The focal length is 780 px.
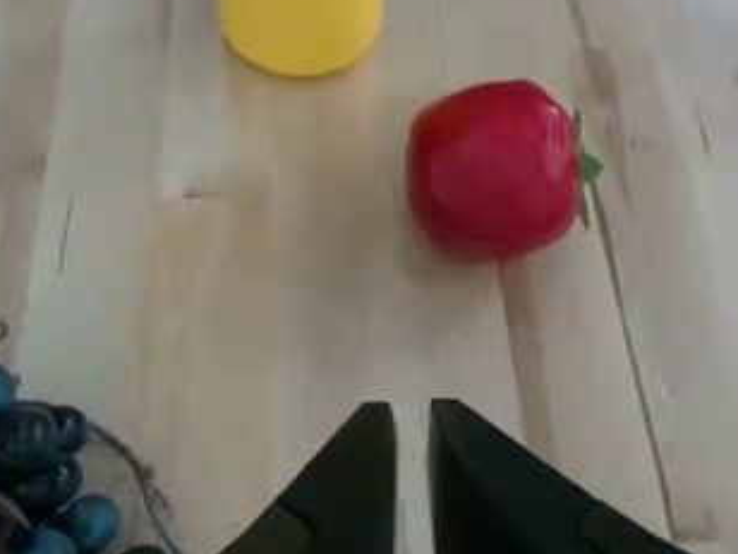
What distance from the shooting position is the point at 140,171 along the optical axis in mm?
316

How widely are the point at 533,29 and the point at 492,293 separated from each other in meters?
0.142

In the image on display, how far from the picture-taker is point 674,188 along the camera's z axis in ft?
1.074

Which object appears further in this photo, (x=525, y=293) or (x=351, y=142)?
(x=351, y=142)

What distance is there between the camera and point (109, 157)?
318mm

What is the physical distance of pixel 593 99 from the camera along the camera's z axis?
349mm

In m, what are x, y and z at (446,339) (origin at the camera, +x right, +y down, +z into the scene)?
(0.028, 0.023, 0.287)

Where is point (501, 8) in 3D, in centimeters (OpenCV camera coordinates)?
(6.2, -12.6, 37.4)

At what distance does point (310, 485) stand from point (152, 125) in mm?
278

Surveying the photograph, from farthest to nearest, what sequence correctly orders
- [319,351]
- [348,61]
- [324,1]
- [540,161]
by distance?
[348,61], [324,1], [319,351], [540,161]

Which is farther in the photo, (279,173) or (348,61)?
(348,61)

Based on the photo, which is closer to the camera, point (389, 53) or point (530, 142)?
point (530, 142)

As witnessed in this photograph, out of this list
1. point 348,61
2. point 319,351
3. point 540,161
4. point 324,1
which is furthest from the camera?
point 348,61

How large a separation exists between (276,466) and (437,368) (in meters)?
0.067

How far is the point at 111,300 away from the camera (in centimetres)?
28.7

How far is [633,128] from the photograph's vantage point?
342 millimetres

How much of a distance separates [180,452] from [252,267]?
0.075 meters

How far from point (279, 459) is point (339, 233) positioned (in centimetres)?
9.3

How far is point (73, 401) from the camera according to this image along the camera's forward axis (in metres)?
0.267

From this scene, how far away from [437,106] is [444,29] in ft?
0.341

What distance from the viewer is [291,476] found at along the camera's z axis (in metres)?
0.259

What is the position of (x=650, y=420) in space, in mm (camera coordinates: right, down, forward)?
(100, 51, 276)

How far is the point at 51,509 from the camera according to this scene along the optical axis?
22.4 centimetres
